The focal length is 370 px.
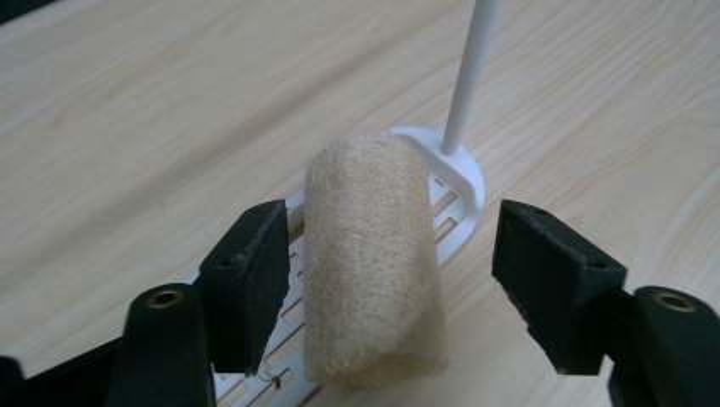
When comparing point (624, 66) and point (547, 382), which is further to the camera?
point (624, 66)

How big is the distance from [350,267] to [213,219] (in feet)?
0.308

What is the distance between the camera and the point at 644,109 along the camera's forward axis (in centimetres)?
19.8

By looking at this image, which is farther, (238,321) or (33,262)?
(33,262)

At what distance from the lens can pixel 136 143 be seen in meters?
0.198

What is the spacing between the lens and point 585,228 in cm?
16.8

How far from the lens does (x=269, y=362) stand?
145 mm

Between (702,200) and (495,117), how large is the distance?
0.103 meters

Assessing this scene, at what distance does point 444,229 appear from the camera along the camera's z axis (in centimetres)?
16.8

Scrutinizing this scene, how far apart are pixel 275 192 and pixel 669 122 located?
210 mm

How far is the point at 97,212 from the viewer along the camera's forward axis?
180mm

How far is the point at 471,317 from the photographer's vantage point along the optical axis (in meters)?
0.152

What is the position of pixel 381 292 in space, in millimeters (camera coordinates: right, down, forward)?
(7, 26, 108)

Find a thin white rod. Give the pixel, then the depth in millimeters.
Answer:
(471, 77), 129 millimeters

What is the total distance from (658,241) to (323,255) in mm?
153

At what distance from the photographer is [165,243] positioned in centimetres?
17.1

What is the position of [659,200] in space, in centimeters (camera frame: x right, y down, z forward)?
(14.3, -0.1, 17.3)

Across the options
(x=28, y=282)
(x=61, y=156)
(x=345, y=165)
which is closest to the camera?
(x=345, y=165)
